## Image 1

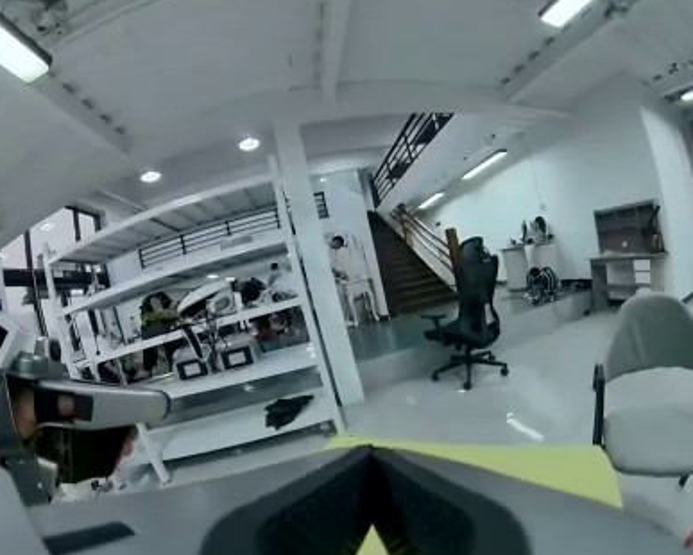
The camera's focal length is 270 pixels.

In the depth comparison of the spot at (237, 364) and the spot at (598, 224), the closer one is the spot at (237, 364).
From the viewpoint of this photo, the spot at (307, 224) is 224 cm away.
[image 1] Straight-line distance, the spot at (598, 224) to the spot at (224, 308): 431 cm.
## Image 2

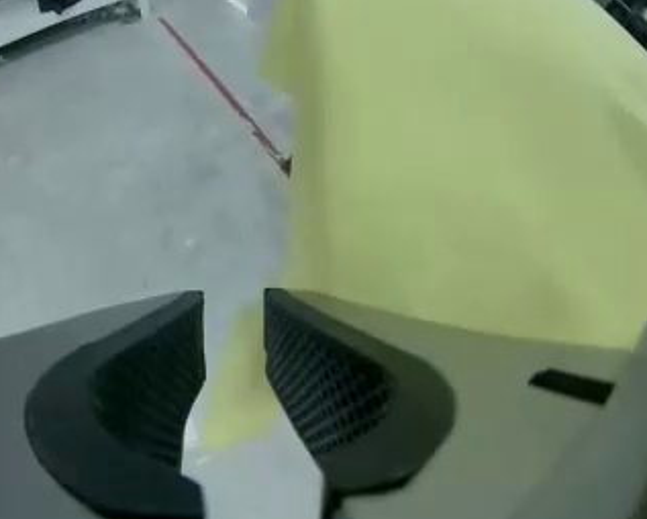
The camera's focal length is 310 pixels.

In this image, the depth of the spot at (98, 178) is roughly 76 cm.
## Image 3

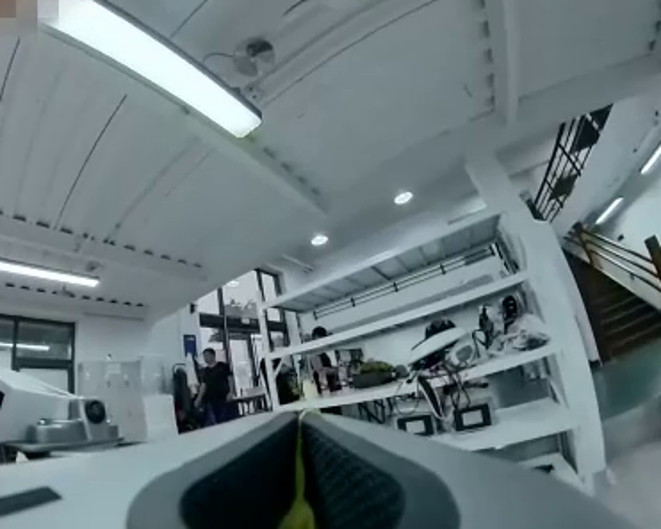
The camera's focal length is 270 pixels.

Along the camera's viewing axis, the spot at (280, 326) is 759 cm out.
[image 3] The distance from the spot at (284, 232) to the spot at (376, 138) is 133 cm.
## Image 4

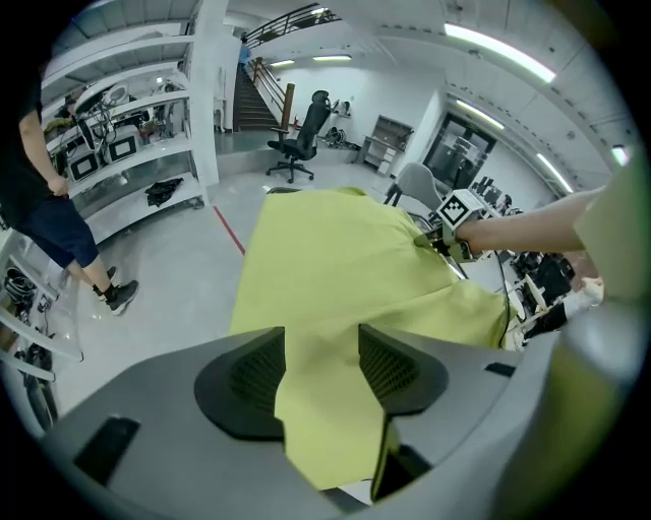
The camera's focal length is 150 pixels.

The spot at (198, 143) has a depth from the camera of 110 cm.
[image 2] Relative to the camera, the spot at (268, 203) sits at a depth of 87 cm.
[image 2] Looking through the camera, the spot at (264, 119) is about 97 cm away.
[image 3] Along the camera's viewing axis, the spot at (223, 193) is 223 cm out.
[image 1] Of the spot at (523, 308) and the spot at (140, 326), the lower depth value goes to the spot at (140, 326).
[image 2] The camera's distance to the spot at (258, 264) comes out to 81 cm.
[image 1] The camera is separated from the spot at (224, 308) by 175 cm.
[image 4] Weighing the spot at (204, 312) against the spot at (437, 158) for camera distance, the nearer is the spot at (204, 312).
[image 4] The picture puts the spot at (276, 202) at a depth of 39 cm.
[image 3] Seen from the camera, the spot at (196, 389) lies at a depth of 402 cm.
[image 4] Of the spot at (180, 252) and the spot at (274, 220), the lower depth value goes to the spot at (274, 220).
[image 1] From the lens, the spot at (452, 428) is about 146 cm away.
